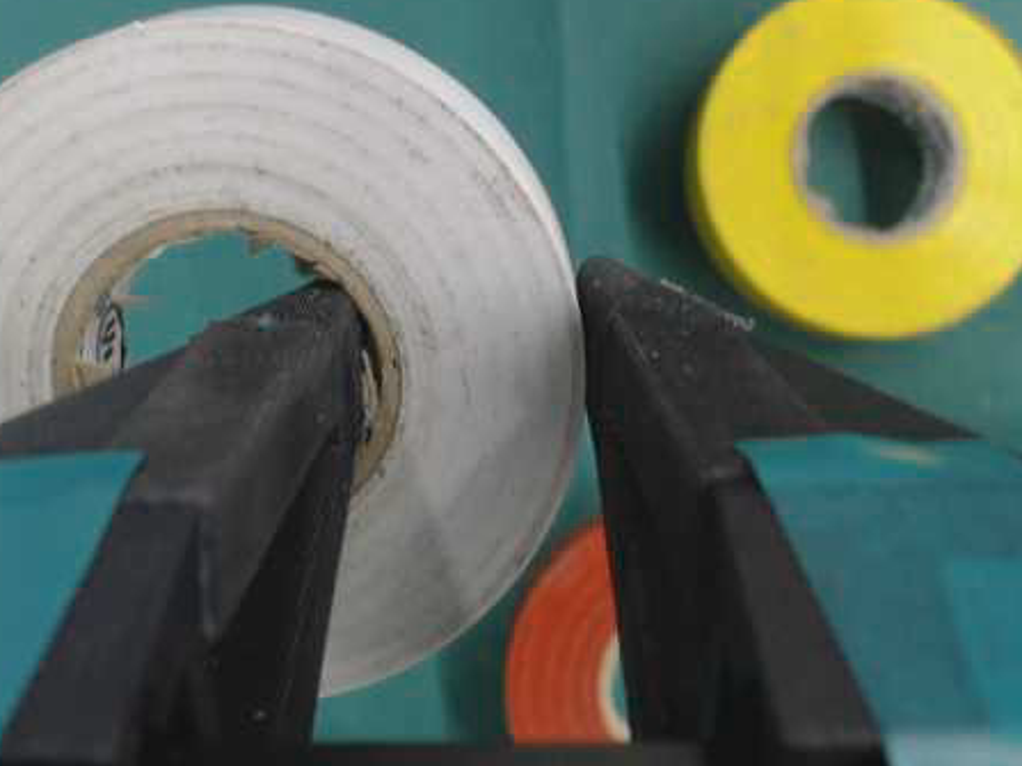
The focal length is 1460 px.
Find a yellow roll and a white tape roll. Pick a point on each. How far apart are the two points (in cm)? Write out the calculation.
Yellow roll: at (897, 46), depth ≈ 30.6 cm
White tape roll: at (286, 122), depth ≈ 14.0 cm
Offset in the image plane ≈ 11.3 cm
Depth offset = 30.6 - 14.0 = 16.6 cm
Total distance = √(offset in the image plane² + depth offset²) = √(11.3² + 16.6²) = 20.1 cm
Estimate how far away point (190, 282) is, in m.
0.32
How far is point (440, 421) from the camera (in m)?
0.15
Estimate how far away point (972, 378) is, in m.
0.32
